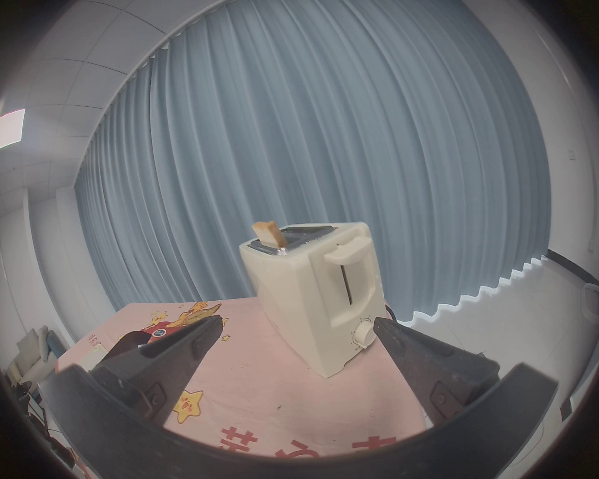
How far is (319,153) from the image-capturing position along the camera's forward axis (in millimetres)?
743

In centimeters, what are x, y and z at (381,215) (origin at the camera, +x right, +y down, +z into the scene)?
(43.1, -12.5, 79.7)

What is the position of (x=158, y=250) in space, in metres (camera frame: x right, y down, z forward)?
(-1.178, 0.092, 1.084)

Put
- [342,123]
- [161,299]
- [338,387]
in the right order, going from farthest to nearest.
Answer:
1. [161,299]
2. [342,123]
3. [338,387]

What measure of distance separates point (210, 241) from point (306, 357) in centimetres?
101.2

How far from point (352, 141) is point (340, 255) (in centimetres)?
78.0

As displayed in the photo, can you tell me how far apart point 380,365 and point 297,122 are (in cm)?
90.5

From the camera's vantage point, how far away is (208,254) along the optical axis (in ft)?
3.241

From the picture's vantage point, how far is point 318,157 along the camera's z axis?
0.743 metres

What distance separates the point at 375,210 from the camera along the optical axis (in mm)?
784

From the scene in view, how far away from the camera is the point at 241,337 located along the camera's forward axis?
10.67 inches

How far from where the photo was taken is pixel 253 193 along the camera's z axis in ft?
2.746

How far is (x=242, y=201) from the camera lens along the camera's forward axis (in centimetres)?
84.1

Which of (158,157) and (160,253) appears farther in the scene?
(160,253)

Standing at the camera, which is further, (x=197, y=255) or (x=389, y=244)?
(x=197, y=255)

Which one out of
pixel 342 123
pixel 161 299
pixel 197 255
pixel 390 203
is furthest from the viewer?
pixel 161 299

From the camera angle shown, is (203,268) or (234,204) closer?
(234,204)

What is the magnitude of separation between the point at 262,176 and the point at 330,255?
78.4 centimetres

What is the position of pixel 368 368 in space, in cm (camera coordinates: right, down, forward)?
(8.3, 15.7, 15.5)

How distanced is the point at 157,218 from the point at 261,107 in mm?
1060

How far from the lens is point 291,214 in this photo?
0.840 metres

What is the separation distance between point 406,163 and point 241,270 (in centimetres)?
114.8

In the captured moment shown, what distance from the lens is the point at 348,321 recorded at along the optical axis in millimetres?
159
